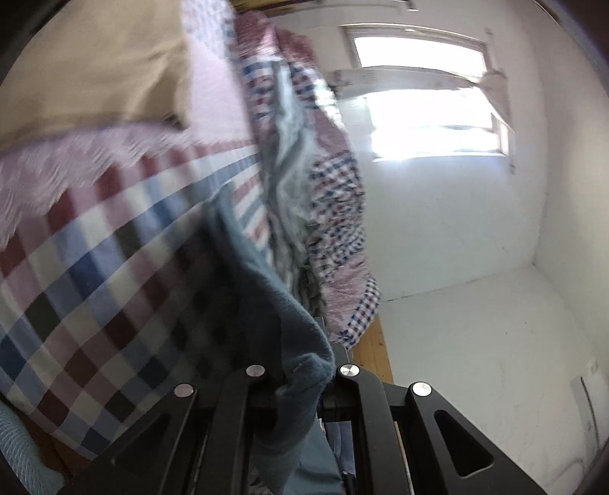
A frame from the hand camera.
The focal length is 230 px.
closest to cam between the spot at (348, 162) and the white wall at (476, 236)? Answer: the spot at (348, 162)
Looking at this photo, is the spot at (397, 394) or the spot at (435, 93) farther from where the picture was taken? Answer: the spot at (435, 93)
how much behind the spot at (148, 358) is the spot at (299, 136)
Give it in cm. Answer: 54 cm
